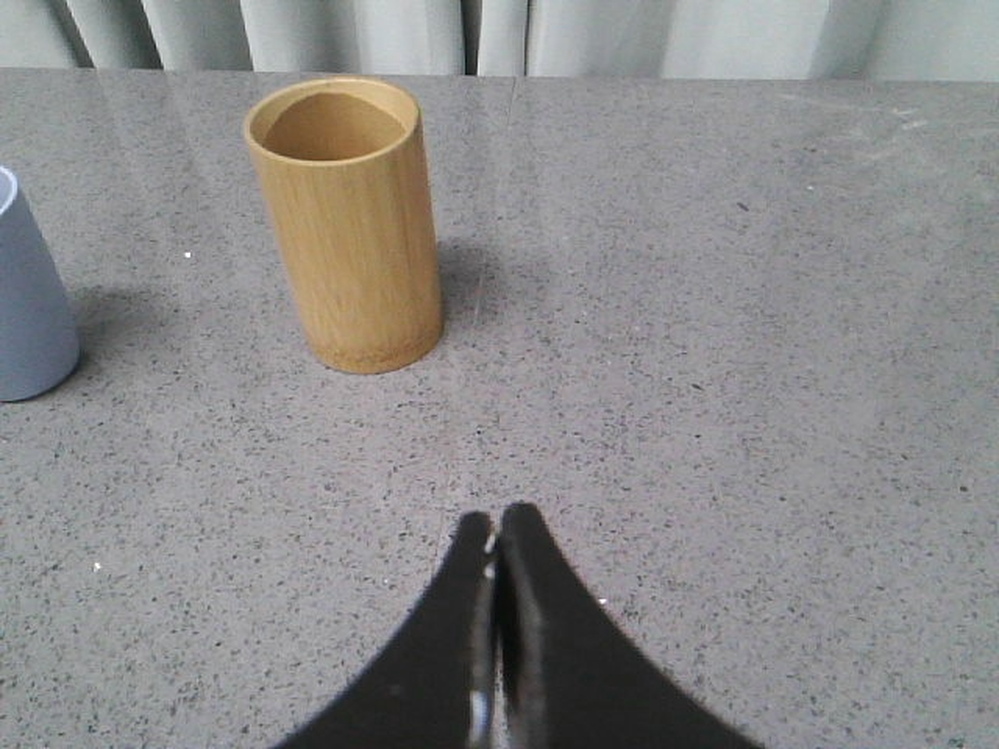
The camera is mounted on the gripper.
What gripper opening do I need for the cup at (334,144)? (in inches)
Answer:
2.9 in
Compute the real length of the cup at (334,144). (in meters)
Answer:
0.148 m
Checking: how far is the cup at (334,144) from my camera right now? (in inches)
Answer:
15.6 in
